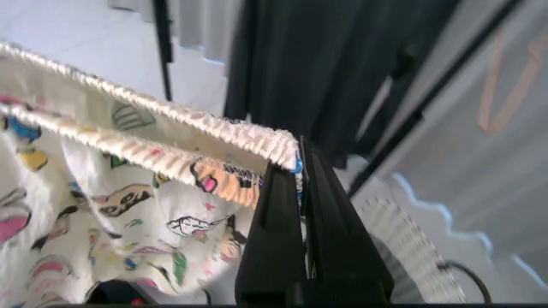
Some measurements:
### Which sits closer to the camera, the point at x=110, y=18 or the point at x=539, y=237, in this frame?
Measured from the camera, the closer of the point at x=110, y=18 and the point at x=539, y=237 is the point at x=539, y=237.

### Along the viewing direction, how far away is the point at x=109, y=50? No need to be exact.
The point at x=109, y=50 appears at a camera distance of 1.5 m.

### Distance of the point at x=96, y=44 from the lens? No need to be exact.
The point at x=96, y=44 is at a depth of 1.5 m.

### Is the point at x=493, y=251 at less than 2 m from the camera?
Yes

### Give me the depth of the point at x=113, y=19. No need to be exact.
Looking through the camera, the point at x=113, y=19 is about 1.7 m away.

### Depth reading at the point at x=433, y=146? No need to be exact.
Along the camera's viewing axis, the point at x=433, y=146 is 1.1 m out.

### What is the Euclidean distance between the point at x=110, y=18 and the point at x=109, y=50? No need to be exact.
From the point at x=110, y=18 to the point at x=109, y=50 it is 0.3 m.

